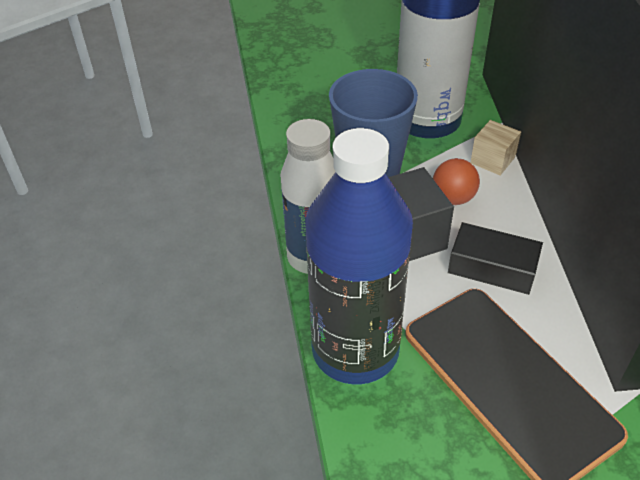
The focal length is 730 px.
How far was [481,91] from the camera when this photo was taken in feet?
2.43

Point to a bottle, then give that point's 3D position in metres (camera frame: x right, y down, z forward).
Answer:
(358,262), at (0.022, 0.013, 0.416)

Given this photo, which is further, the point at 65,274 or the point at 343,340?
the point at 65,274

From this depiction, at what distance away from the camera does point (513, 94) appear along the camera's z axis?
665 millimetres

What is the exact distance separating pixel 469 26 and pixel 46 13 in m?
1.37

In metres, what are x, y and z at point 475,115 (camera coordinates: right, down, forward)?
(0.152, -0.122, 0.715)

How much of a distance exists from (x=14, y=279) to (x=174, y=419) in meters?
0.58

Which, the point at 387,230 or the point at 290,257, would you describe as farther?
the point at 290,257

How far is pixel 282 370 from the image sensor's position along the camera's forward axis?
1.56 m

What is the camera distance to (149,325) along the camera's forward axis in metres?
1.65

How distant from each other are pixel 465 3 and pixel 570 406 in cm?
32.6

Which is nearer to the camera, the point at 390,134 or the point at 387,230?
the point at 387,230

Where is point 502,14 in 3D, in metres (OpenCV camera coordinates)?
(0.170, -0.210, 0.678)

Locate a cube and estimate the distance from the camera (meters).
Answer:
(495, 147), 0.637 meters

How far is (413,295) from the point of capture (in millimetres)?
563

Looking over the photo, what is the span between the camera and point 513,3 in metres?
0.65

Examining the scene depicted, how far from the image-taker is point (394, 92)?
61.4cm

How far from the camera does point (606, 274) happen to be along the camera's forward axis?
1.639ft

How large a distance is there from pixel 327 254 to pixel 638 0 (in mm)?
237
